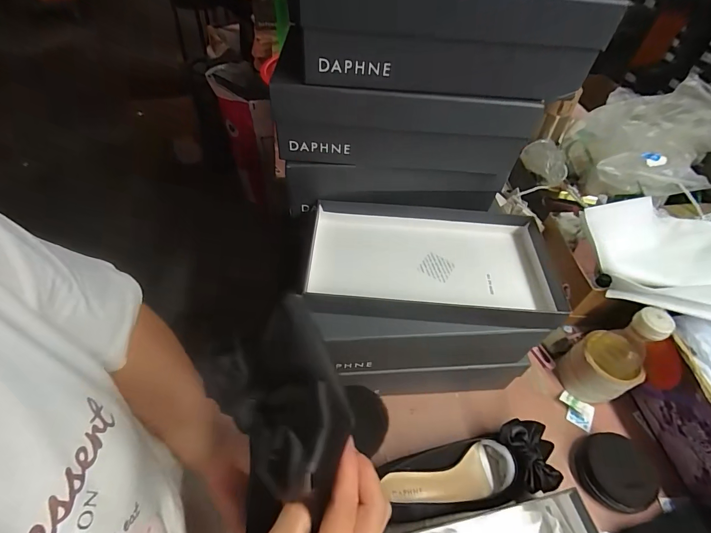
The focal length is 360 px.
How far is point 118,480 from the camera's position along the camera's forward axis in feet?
0.80

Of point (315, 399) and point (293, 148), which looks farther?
point (293, 148)

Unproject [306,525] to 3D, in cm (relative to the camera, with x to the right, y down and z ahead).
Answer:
(-3.2, 16.8, 23.4)

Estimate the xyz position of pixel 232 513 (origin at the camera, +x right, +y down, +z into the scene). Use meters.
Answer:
(-0.110, 0.221, 0.322)

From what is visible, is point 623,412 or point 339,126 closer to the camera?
point 339,126

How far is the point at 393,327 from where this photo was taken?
433 mm

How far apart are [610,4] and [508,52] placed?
0.09 meters

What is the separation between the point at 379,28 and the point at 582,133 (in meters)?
0.69

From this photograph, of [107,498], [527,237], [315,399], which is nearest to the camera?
[315,399]

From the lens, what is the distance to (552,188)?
742 mm

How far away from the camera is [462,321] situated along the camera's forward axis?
1.388 feet

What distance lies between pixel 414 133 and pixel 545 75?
14.3cm

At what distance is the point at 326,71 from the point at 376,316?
0.27 meters

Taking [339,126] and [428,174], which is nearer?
[339,126]

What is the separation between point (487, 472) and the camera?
0.48 meters

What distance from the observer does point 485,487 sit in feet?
1.54

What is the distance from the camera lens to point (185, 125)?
180.5cm

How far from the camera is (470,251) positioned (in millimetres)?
507

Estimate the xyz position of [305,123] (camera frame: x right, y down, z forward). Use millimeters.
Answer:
(-56, -161, 406)

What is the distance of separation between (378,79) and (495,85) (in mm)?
126

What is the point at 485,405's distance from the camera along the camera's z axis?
56.9cm

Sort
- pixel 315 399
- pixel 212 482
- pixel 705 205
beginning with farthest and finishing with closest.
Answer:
1. pixel 705 205
2. pixel 212 482
3. pixel 315 399

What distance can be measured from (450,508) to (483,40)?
1.674 feet
